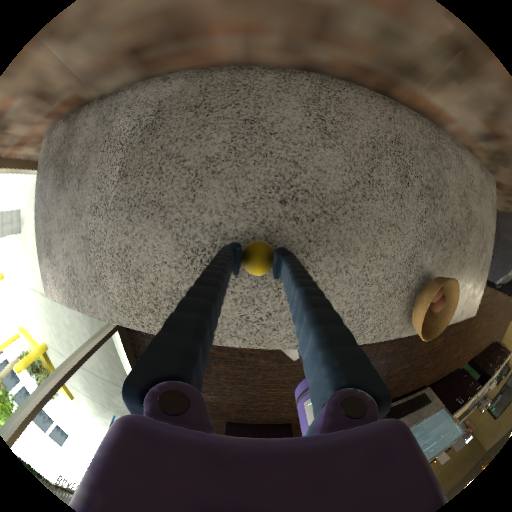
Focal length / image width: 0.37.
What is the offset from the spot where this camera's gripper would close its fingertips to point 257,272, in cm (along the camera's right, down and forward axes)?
(0.0, 2.0, -0.5)

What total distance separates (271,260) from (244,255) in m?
0.043

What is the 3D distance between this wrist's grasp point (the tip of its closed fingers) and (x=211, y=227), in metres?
0.103

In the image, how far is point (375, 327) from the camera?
1.233 ft

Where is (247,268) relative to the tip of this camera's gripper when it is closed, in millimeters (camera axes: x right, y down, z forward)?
(-16, 14, -4)

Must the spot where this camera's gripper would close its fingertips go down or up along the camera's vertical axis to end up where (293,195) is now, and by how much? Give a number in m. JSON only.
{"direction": "up", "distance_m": 0.112}

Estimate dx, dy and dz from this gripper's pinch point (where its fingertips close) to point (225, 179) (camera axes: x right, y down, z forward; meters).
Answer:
(-0.056, -0.140, 0.006)

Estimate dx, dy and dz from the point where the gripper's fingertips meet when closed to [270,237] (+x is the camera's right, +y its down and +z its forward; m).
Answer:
(0.023, -0.039, 0.028)

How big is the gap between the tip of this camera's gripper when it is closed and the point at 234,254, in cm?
5.0

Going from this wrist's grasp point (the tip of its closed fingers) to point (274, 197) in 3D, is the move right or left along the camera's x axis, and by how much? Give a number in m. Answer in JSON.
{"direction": "right", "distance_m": 0.030}

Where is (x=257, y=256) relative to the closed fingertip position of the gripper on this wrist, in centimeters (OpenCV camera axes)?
(0.0, -0.5, -1.6)

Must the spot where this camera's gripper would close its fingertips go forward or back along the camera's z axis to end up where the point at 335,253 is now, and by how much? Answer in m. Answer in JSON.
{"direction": "forward", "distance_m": 0.034}

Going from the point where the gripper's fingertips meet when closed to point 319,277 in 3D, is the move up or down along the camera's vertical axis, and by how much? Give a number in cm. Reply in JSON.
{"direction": "down", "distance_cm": 3.5}

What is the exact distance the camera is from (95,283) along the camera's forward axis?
0.357 m

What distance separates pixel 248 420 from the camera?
1.713 m

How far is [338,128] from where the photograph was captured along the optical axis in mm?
283

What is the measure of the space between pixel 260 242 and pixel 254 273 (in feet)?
0.166

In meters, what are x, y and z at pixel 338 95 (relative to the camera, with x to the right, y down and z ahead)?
(0.172, -0.334, 0.264)

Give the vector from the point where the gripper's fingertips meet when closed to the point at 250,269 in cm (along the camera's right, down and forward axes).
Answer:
(-1.1, 1.5, -0.7)

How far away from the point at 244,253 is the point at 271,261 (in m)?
0.045
